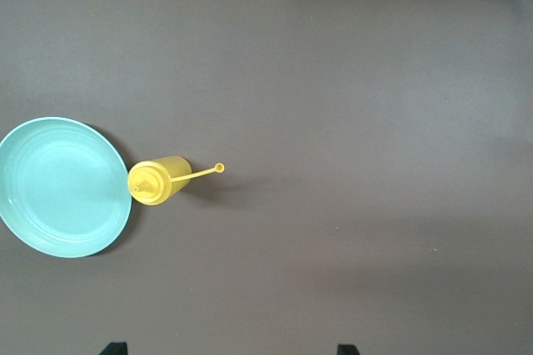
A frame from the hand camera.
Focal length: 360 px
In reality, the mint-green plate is 20.0 centimetres wide.
